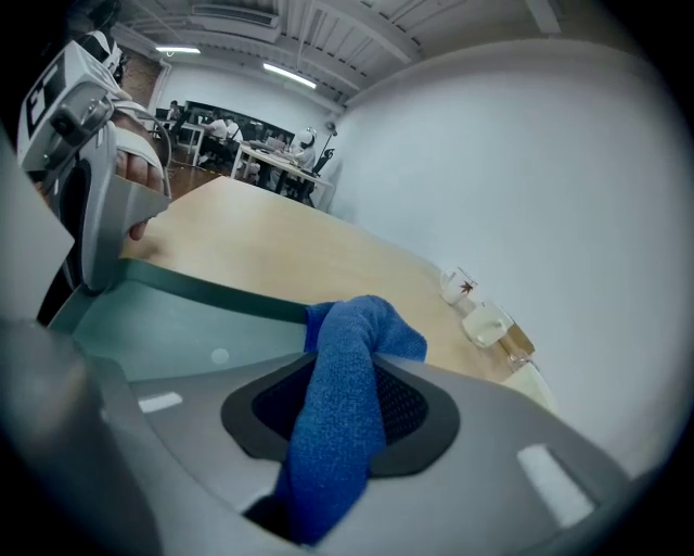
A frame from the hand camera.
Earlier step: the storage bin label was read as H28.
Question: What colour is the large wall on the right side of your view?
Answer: The wall is white.

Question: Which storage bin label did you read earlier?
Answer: The storage bin label I read earlier was H28.

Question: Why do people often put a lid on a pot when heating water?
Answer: A lid keeps heat and steam in, so the water boils sooner.

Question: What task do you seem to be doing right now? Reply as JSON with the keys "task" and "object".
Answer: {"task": "picking up or moving a cloth at a shallow tray", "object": "cloth"}

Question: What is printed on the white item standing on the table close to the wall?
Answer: It has a dark red, leaf-like shape printed on it.

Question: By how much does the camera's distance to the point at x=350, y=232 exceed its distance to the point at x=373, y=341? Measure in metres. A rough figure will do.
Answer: About 0.33 m.

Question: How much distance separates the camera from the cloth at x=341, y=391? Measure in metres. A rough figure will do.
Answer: That's 0.06 m.

